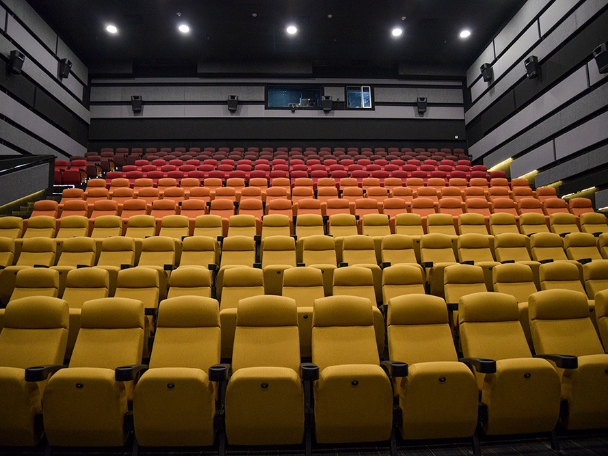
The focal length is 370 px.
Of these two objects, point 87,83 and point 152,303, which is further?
point 87,83

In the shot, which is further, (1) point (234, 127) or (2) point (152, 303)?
(1) point (234, 127)

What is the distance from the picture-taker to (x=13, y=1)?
6.15 metres

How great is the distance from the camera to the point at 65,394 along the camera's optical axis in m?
1.43

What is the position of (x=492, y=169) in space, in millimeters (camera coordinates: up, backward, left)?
(1177, -7441, -3762)

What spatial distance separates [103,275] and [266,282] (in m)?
0.98

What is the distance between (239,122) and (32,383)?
762cm

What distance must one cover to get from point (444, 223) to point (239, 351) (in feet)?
8.17

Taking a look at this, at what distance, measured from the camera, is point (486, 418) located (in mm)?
1499

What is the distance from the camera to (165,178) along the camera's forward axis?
5.22 meters

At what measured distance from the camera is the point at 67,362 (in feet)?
6.40

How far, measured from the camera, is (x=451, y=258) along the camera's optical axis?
2930 millimetres

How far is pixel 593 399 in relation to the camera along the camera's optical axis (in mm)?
1533

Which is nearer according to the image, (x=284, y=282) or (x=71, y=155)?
(x=284, y=282)

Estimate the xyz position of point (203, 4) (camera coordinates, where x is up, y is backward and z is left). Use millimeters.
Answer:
(4016, -6752, 1804)

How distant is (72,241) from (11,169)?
212 centimetres

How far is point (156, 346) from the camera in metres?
1.79

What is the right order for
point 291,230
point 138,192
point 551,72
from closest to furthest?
point 291,230 < point 138,192 < point 551,72

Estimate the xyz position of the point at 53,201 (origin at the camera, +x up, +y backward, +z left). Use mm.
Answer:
(292, -4128, 2732)

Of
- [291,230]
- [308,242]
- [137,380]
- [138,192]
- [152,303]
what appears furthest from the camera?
[138,192]

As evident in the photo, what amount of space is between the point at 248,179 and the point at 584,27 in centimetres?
522

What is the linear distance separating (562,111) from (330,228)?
4.50 meters

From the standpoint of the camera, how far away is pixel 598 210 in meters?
4.79
